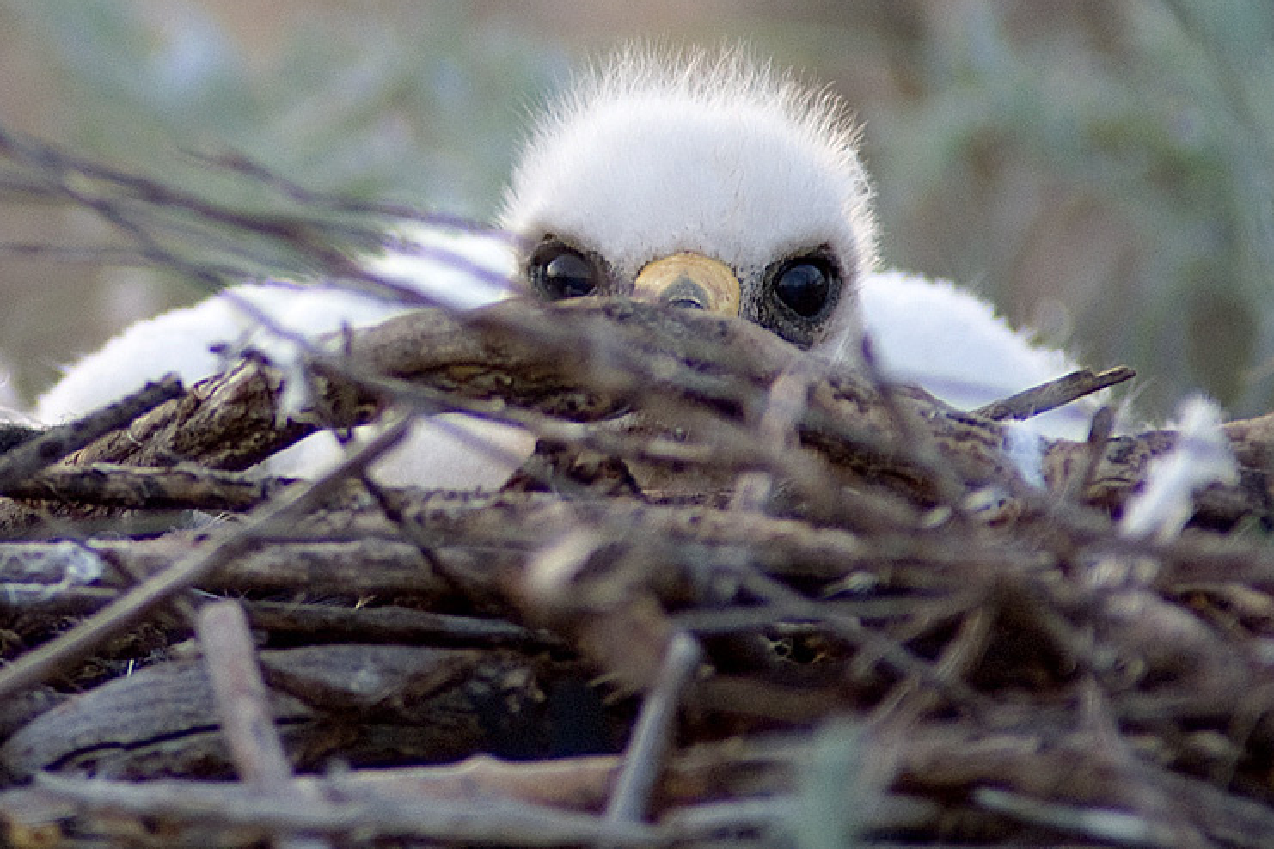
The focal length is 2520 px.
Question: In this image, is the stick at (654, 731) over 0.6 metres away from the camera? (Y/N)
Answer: N

